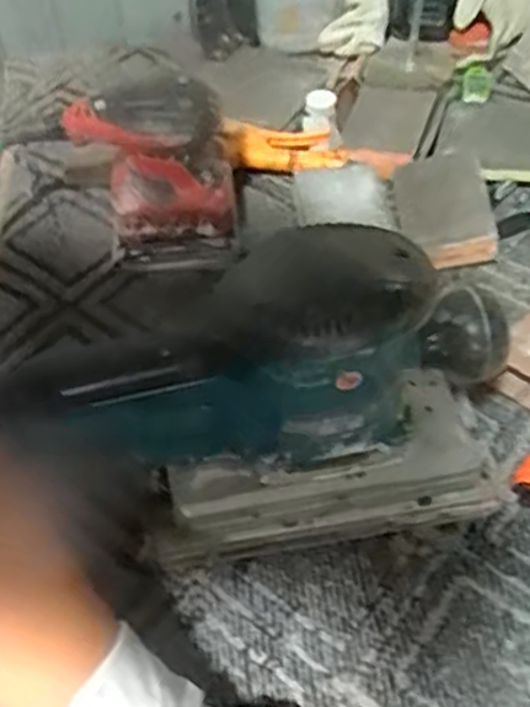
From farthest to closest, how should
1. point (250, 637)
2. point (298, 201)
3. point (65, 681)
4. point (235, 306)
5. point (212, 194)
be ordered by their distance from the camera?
point (298, 201) > point (212, 194) > point (250, 637) > point (235, 306) > point (65, 681)

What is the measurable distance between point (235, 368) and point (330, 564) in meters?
0.165

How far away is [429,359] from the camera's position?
463 millimetres

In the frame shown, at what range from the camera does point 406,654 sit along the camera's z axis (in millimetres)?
461

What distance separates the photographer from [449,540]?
19.97 inches

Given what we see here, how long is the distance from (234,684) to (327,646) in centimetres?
5.9

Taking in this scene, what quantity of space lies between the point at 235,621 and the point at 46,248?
36.7cm

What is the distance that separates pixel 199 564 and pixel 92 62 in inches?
23.88

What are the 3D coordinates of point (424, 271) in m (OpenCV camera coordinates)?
(0.078, -0.040, 0.402)

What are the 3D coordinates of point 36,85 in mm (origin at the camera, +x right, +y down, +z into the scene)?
(-244, -285, 866)

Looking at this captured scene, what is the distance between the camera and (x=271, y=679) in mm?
452

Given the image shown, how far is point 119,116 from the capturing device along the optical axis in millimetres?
608

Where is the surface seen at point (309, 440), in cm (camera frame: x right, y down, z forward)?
(2.4, 4.9, 44.7)

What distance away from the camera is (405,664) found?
17.97 inches

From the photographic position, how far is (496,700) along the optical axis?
0.444 metres

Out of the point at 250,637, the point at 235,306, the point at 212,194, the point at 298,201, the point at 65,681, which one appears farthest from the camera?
the point at 298,201

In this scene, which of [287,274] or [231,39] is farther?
[231,39]

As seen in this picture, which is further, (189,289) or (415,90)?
(415,90)

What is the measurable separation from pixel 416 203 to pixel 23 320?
1.098 ft

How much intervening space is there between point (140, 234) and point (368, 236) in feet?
0.951

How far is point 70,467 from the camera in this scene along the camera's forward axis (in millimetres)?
518

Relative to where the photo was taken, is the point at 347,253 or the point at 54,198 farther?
the point at 54,198

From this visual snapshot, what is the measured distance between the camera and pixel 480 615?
474 mm
